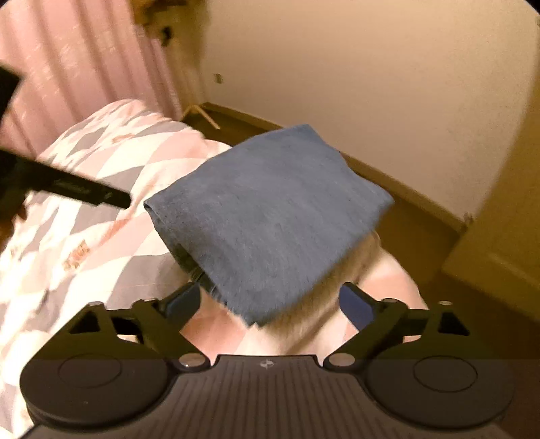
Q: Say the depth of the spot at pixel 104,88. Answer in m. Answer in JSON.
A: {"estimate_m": 1.260}
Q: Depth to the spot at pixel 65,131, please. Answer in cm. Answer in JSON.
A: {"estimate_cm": 93.5}
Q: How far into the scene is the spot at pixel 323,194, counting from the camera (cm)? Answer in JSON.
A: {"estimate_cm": 30.7}
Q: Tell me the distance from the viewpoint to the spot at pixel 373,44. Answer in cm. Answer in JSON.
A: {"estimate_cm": 82.0}
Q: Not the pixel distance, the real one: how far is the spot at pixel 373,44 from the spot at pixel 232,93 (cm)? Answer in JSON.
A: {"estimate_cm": 121.9}
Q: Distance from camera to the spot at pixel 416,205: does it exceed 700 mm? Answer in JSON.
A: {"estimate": true}
